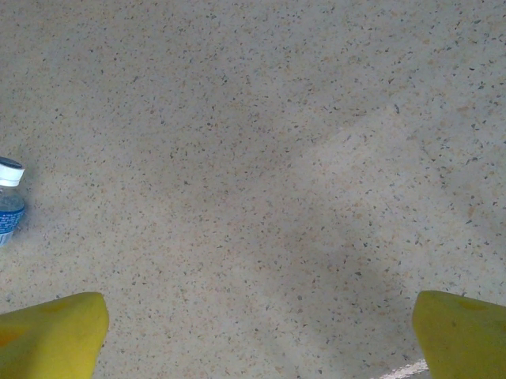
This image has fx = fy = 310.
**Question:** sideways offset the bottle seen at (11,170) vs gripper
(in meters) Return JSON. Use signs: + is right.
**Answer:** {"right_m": -0.250}

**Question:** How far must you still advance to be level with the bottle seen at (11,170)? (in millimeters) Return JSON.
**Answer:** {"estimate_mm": 221}

